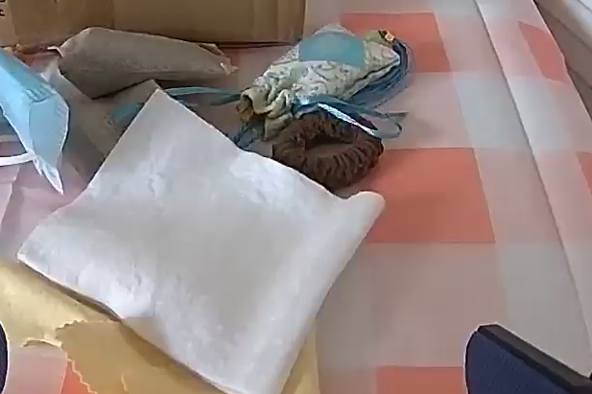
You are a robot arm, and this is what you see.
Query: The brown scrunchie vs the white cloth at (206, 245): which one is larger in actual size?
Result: the white cloth
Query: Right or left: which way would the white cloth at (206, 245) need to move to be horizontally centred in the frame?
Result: right
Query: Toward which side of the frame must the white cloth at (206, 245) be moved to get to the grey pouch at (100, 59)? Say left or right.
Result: left
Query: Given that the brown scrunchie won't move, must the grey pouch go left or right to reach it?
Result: right
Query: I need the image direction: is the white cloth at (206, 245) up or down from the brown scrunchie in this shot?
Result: down
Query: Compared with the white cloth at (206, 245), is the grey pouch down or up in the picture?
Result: up
